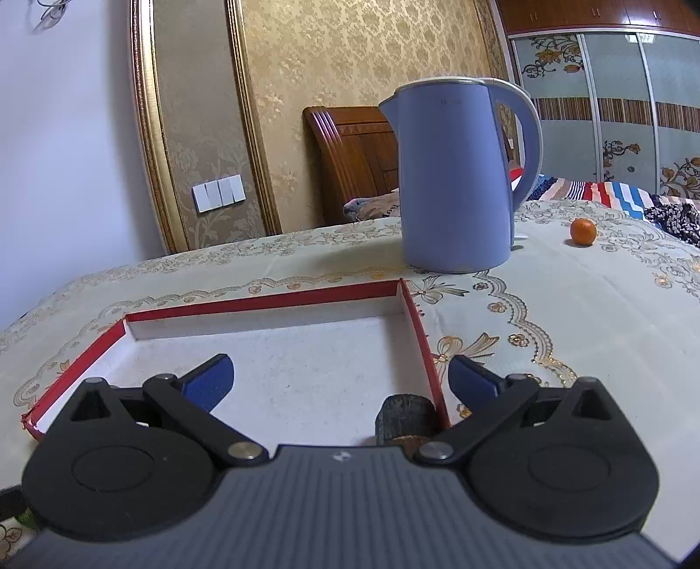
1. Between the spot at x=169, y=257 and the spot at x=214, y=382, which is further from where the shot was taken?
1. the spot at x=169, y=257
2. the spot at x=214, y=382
1.
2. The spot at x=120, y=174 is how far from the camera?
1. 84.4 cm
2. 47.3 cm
1.
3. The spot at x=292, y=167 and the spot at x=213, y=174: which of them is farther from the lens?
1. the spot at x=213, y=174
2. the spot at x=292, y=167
2.
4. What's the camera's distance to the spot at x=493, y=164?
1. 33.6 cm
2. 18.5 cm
1.
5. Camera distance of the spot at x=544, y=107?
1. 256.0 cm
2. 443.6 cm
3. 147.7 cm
1.
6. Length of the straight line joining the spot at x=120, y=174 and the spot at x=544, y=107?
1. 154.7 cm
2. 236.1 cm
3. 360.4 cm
3.
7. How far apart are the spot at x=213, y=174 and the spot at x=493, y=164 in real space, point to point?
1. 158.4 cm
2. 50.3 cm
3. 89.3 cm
3.
